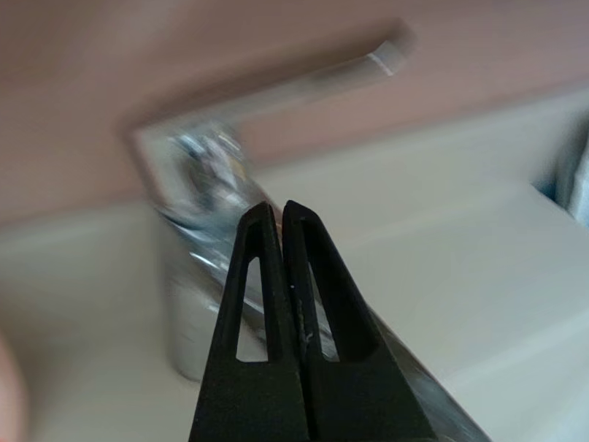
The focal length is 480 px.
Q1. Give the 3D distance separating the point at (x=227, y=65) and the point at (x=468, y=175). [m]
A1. 0.209 m

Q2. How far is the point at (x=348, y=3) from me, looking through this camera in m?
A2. 0.268 m

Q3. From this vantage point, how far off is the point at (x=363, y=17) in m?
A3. 0.276 m

